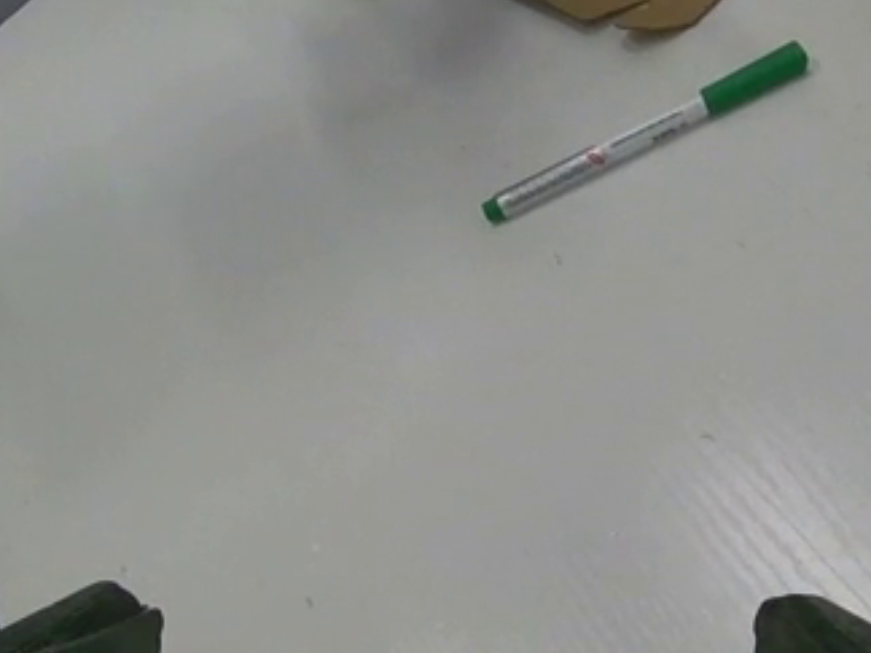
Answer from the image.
how far till the fingertips are even with the green-capped marker pen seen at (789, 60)
No need to be exact.
about 309 mm
How far should you strafe to line up with the green-capped marker pen? No need to be exact.
right: 126 mm
